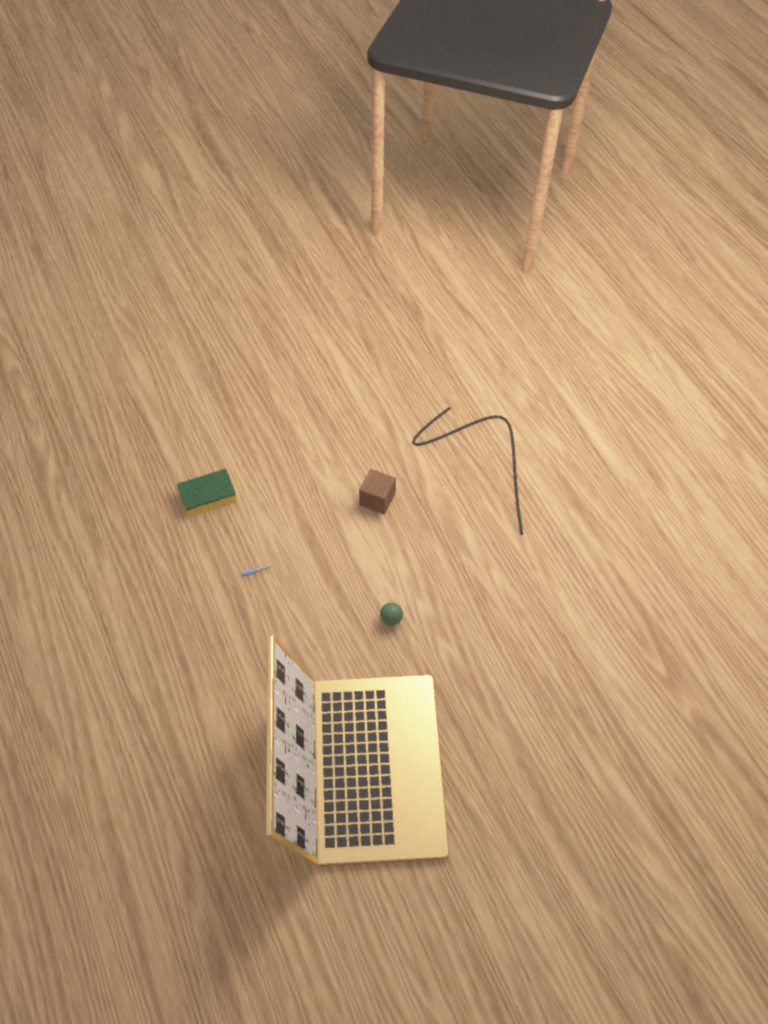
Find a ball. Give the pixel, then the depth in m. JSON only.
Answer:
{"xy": [391, 614], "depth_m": 1.717}

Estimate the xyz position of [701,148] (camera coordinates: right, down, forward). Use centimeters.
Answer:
(84.5, -96.7, 254.6)

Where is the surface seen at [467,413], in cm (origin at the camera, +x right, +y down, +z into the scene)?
(17.7, -20.9, 203.0)

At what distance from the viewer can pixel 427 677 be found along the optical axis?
1681mm

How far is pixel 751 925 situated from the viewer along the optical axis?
1474mm

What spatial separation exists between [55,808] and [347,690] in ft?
1.68

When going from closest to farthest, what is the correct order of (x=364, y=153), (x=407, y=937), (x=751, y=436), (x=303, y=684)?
1. (x=407, y=937)
2. (x=303, y=684)
3. (x=751, y=436)
4. (x=364, y=153)

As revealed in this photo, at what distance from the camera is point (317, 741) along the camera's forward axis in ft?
5.29

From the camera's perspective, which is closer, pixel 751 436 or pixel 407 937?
pixel 407 937

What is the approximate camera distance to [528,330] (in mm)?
2167

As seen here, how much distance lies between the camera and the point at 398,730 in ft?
5.34

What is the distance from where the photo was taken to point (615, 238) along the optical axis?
2.34 m

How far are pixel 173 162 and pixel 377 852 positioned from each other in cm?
181.9

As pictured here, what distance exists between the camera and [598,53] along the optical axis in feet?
9.14

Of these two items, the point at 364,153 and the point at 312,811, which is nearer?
the point at 312,811

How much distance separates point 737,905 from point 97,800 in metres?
1.03

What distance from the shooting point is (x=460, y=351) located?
2128 mm

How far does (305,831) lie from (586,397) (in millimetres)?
1094
